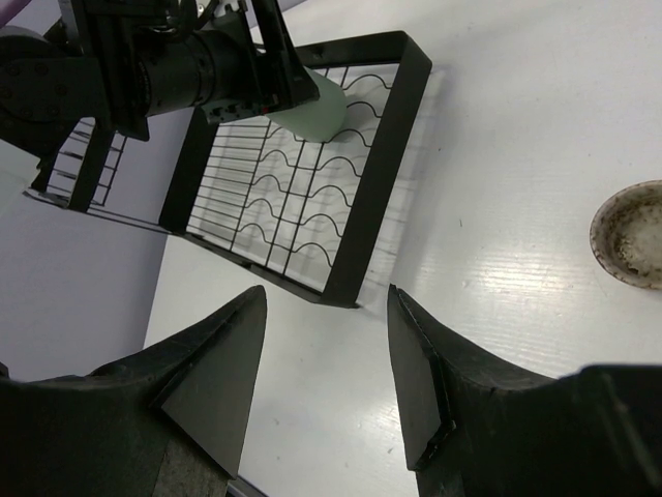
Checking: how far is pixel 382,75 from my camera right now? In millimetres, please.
Pixel 382,75 sits about 470 millimetres away.

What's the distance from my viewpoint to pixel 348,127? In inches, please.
Maybe 19.3 inches.

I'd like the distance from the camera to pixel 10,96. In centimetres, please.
The camera is 22.7 centimetres from pixel 10,96.

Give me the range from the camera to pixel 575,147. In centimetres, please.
I'd estimate 33.7 centimetres.

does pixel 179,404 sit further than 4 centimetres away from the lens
Yes

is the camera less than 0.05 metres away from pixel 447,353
No

